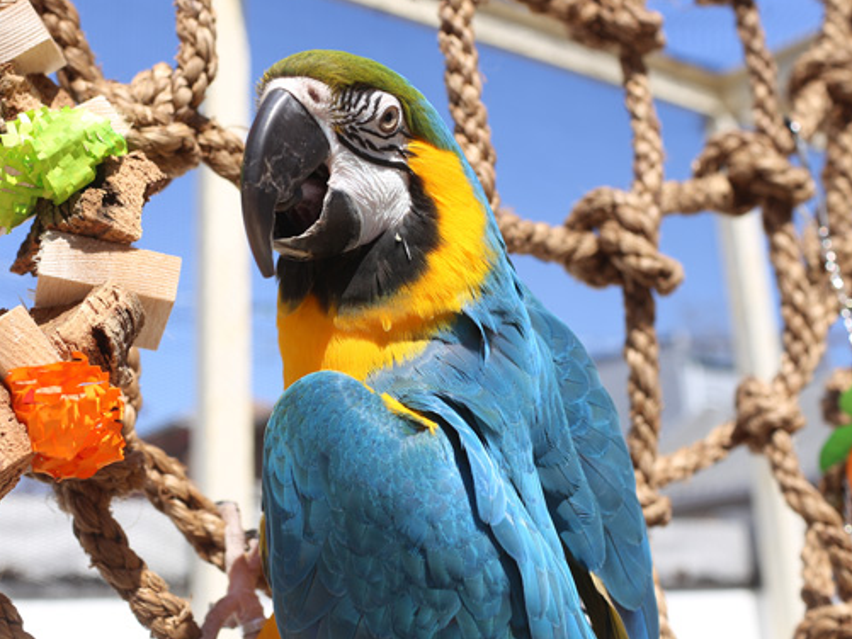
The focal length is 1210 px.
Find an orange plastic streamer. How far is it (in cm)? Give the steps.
Location: (68, 417)
Opposite edges: (39, 366), (99, 469)
Span in pixels = √((99 - 39)² + (469 - 366)²) = 119 px
Physical span ≈ 5.6 cm
Depth = focal length × physical span / span in pixels = 1210 × 5.6 / 119 = 56.9 cm
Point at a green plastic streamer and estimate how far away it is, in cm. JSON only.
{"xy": [41, 163], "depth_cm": 60.7}
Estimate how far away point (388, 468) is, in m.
0.610
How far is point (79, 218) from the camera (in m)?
0.619
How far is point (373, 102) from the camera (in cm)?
70.5
